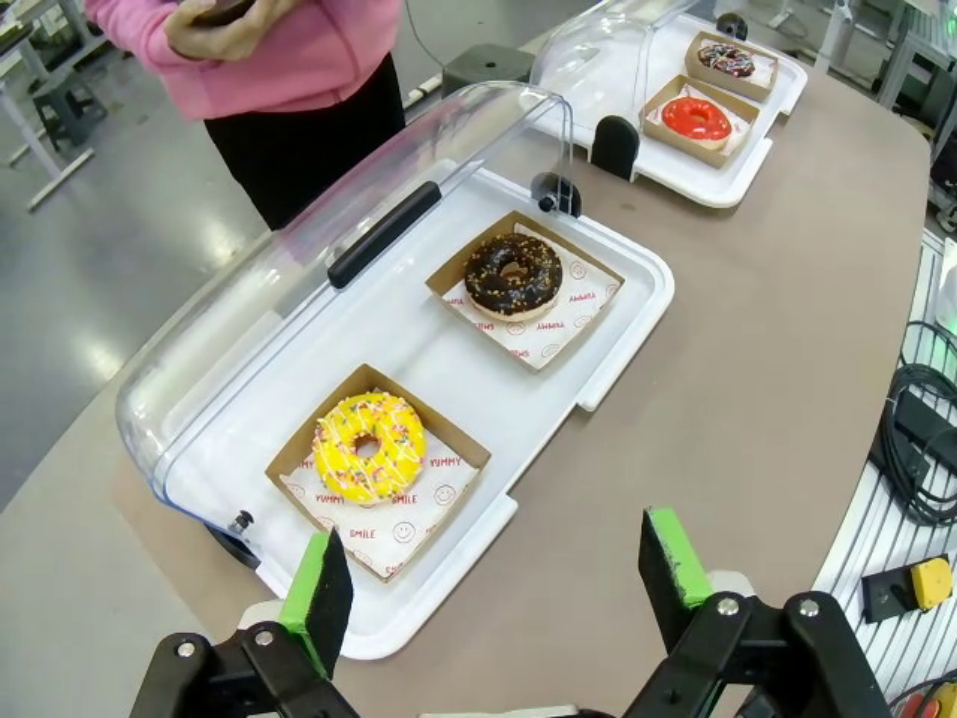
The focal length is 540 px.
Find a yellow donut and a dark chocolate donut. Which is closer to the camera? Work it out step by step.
Yellow donut: at (383, 418), depth ≈ 43.4 cm
Dark chocolate donut: at (516, 292), depth ≈ 48.6 cm
Depths: 43.4 < 48.6
Closer to the camera: yellow donut
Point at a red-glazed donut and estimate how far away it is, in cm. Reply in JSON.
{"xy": [699, 120], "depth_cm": 60.2}
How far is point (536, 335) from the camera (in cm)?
50.0
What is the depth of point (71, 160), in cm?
229.1
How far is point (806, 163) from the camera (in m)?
0.61
